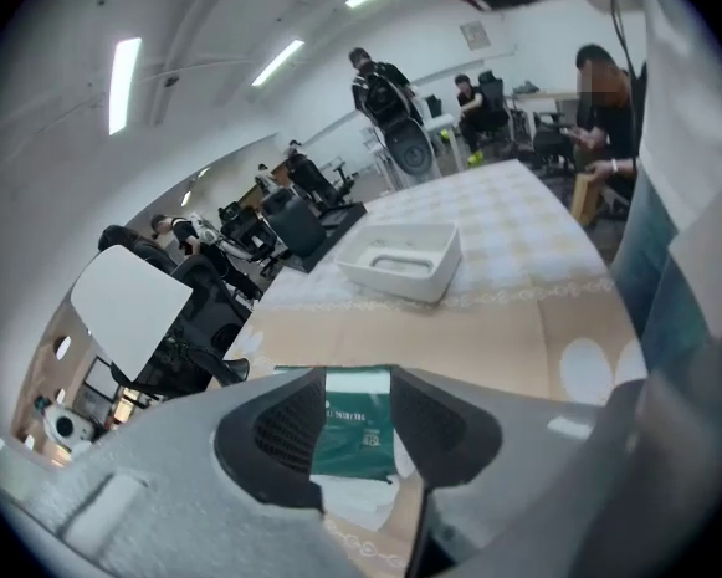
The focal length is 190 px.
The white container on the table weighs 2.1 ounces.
Camera distance of pixel column 503, row 154? About 1.92 m.
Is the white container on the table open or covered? It is open at the top.
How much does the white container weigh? 2.1 ounces
the depth at pixel column 471, row 118? Somewhere near 1.85 m.
So how far away from us is pixel column 275, row 133 in this picture? Roughly 3.66 m.
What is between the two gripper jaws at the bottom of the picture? A green packet
Is distance camera to the table at column 517, row 322 smaller than 0.4 m? Write 1 for yes and 0 for no. 1
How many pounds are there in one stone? 14 pounds
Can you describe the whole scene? A gripper is over a table with a checked, patterned cloth, with a green packet between its jaws and a white container further back. Behind the table is a white-walled room with long ceiling lights, office chairs and several people in dark clothes, some sitting and some standing.
